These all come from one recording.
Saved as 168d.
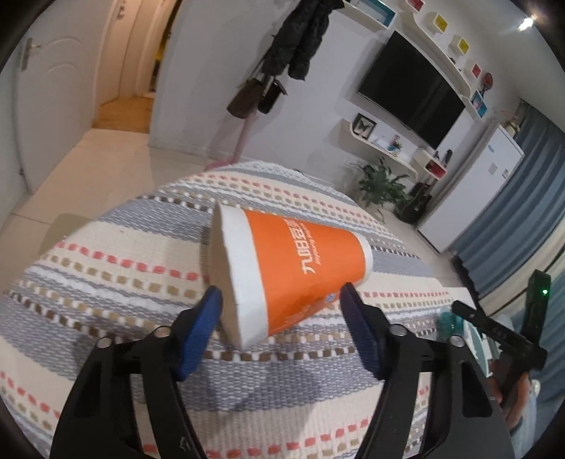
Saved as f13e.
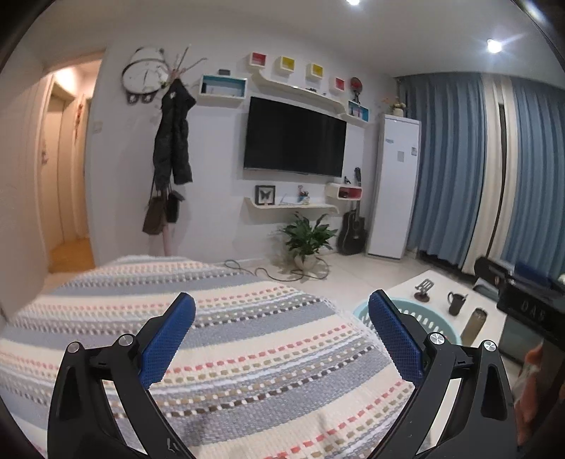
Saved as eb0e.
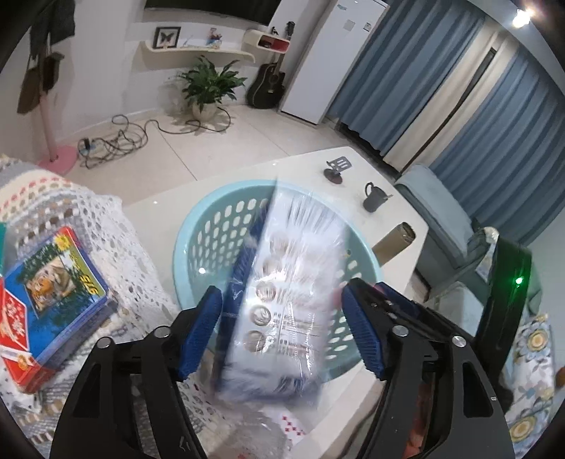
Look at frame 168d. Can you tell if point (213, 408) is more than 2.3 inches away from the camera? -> yes
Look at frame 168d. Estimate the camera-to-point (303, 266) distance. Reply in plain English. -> Point (303, 266) sits about 5.3 inches away.
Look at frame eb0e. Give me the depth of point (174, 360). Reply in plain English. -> I'd estimate 2.3 inches.
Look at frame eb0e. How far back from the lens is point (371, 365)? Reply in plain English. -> Roughly 2.6 inches from the viewpoint.
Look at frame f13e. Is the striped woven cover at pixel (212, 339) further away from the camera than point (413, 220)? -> no
